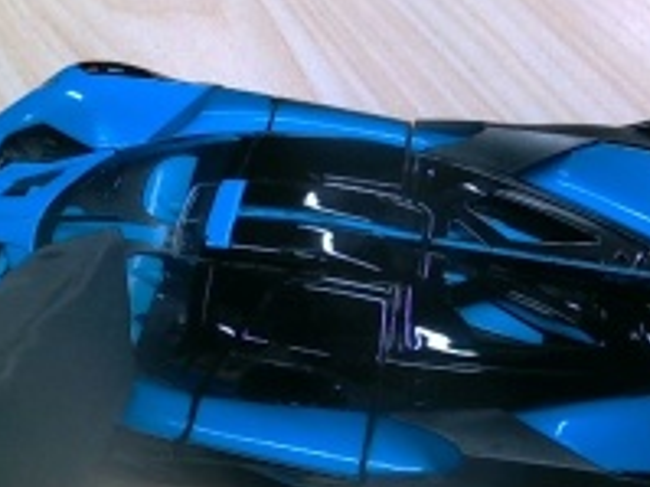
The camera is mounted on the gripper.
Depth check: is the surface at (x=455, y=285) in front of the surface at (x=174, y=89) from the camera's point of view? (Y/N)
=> Y
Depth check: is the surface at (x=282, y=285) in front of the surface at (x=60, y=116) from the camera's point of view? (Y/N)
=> Y
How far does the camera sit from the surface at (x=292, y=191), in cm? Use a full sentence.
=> In this image, the depth of the surface at (x=292, y=191) is roughly 10.4 centimeters.
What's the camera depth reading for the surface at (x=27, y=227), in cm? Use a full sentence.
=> Looking through the camera, the surface at (x=27, y=227) is about 11.1 centimeters away.
